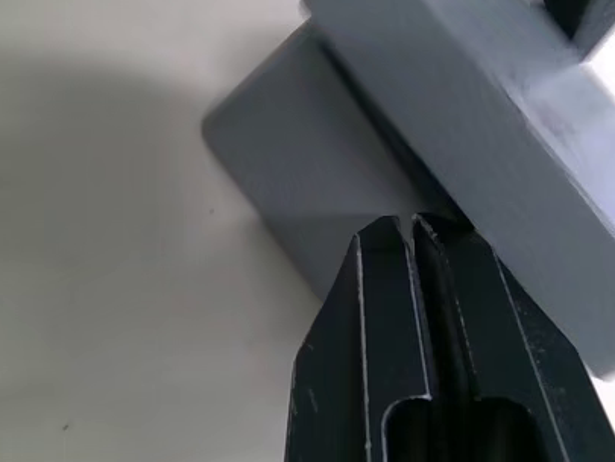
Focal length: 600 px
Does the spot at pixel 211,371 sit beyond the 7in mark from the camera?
no

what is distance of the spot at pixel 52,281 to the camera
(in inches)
3.6in, roughly.

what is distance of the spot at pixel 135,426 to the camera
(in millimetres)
94mm.

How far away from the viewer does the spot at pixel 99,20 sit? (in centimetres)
10.8cm or so.

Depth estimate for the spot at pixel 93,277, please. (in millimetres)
Somewhere near 96mm.

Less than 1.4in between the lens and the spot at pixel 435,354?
no

